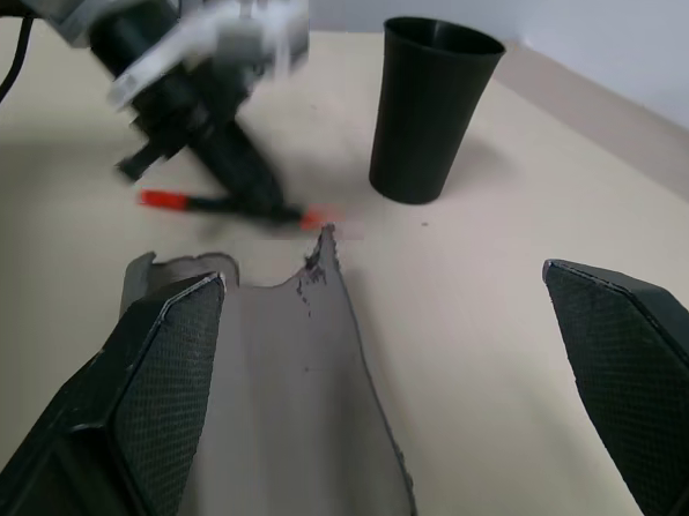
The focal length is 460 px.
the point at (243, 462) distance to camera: 183 millimetres
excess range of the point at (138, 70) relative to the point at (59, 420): 148 millimetres
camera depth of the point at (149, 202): 292 millimetres
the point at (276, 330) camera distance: 224 millimetres
